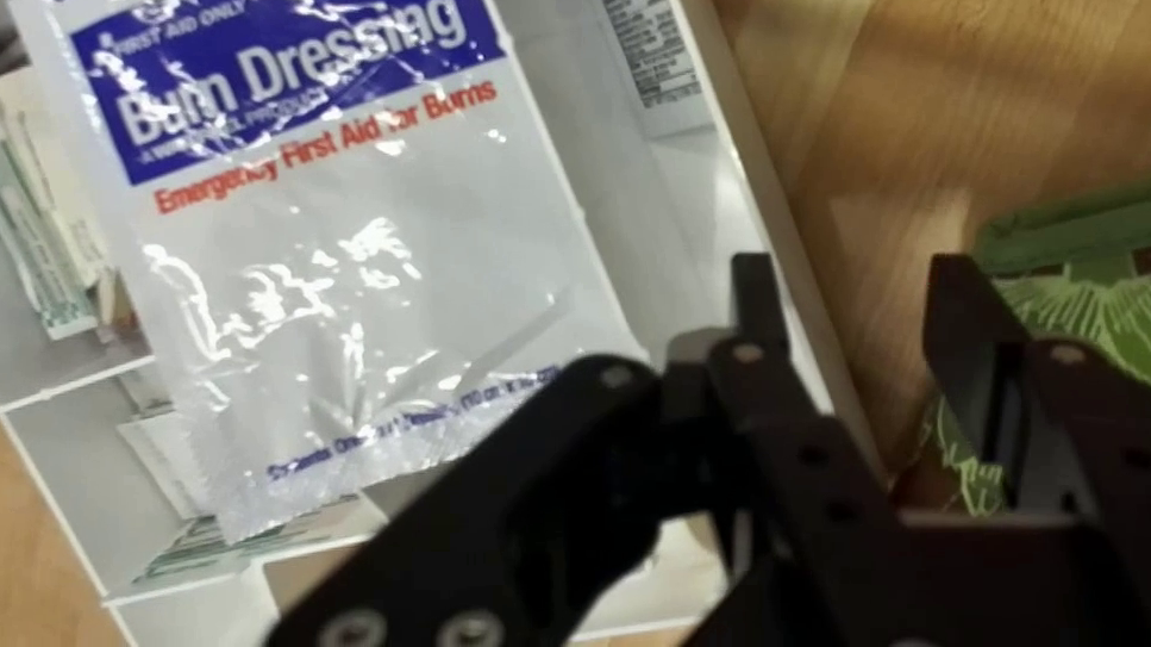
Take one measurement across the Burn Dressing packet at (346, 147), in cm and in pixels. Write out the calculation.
Actual size ~ 9.9 cm
Edge pixels: (108, 243), (521, 77)
Apparent size = sqrt((521 - 108)**2 + (243 - 77)**2) = 445 px
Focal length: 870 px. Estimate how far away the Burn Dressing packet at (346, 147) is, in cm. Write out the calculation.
Depth = focal length * actual size / apparent size = 870 * 9.9 / 445 = 19.4 cm
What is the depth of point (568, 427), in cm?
10.7
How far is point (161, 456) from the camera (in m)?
0.277
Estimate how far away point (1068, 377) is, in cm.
12.0
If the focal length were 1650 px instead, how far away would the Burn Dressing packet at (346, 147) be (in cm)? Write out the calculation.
Depth = focal length * actual size / apparent size = 1650 * 9.9 / 445 = 36.7 cm
